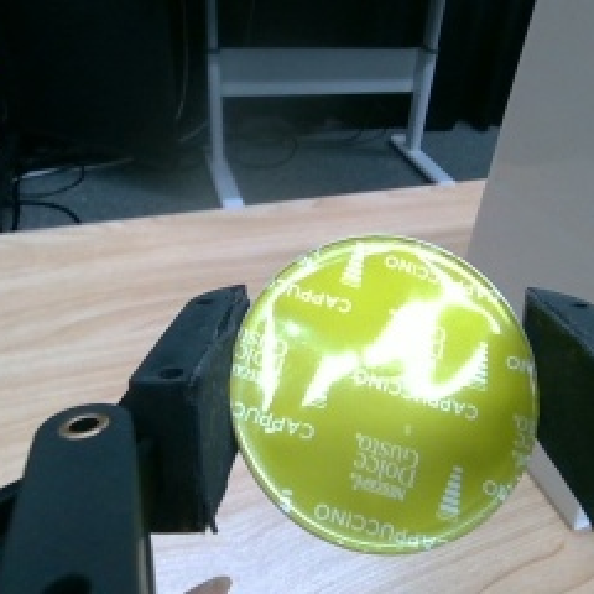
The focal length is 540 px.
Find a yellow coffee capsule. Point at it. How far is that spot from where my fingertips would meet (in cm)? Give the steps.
Where the fingertips would meet: pixel (377, 333), depth ≈ 11.4 cm
Yellow coffee capsule: pixel (384, 402), depth ≈ 8.4 cm
Forward = object depth - fingertip depth = 8.4 - 11.4 = -3.0 cm
Right of the fingertips ≈ -0.1 cm
Down from the fingertips ≈ 0.9 cm
Distance = √(forward² + right² + down²) = √((-3.0)² + (-0.1)² + 0.9²) = 3.1 cm
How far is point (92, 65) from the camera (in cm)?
138.8
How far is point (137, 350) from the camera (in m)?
0.319
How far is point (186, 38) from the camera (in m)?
1.585
